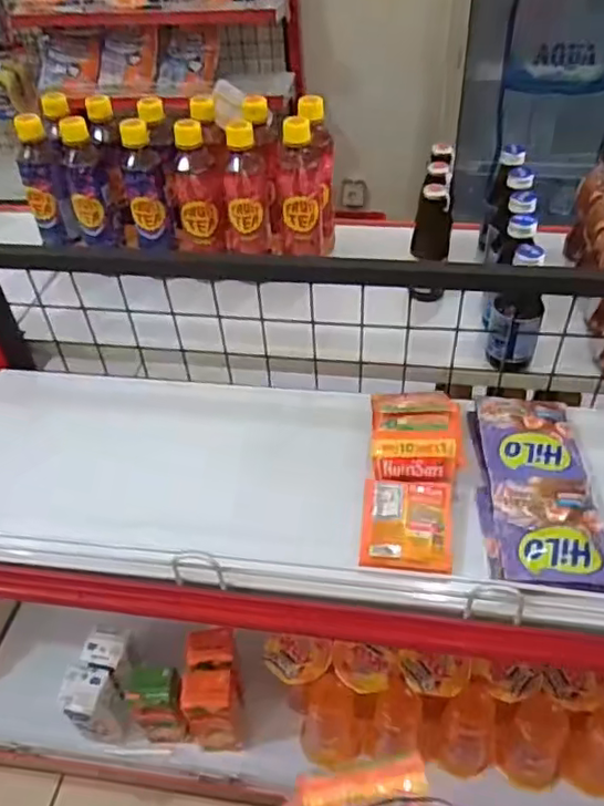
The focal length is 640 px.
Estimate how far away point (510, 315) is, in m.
0.64
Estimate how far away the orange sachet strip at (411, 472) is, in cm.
57.7
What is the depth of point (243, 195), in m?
0.76
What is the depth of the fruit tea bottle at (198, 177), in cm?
79.3
